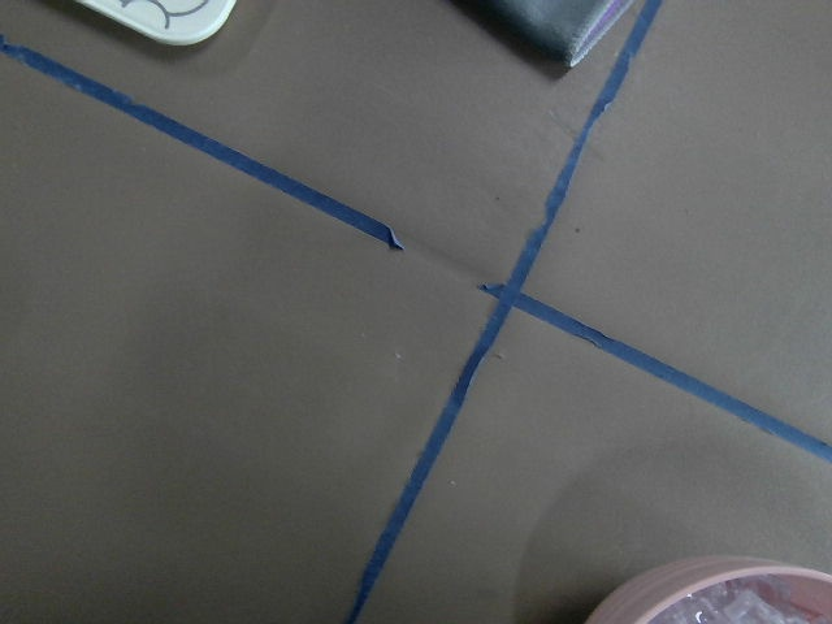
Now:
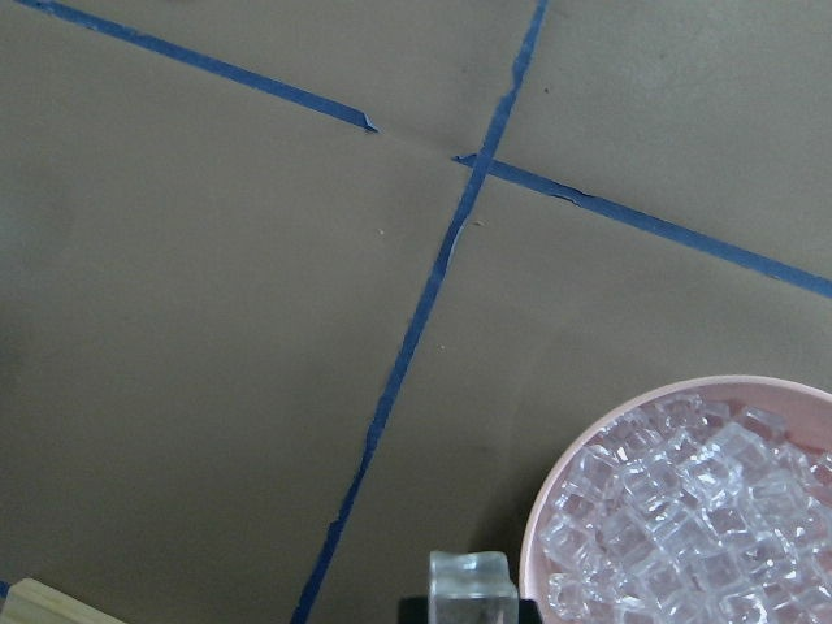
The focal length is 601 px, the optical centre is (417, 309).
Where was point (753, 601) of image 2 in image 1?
out of view
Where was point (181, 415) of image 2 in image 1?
[148, 545]
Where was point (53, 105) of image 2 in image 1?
[18, 169]
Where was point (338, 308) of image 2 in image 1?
[343, 435]
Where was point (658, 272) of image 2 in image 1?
[670, 422]
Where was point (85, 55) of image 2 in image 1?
[64, 115]
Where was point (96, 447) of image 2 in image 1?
[37, 578]
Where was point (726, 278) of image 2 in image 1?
[731, 434]
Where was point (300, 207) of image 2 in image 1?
[310, 320]
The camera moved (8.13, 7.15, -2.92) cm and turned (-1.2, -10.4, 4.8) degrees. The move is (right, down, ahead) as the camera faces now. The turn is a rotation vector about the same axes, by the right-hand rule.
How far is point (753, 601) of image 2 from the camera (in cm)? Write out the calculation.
Same point in image 1: out of view, so can't triangulate
Estimated depth ≈ 30.7 cm
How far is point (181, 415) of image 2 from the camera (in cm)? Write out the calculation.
Same point in image 1: (148, 545)
Lens distortion: small
Without the rotation = (148, 545) rotated by (1.2, 10.4, -4.8) degrees = (290, 533)
Parallax in y = 533 − 415 = 118 px
Pixels from centre = 533 − 309 = 224 px
Depth = (focal length × move down − pixels from centre × move ahead) / parallax = (601 × 7.15 − 224 × (-2.92)) / 118 = (4297.15 − (-654.08)) / 118 = 4951.23 / 118 = 42.0 cm
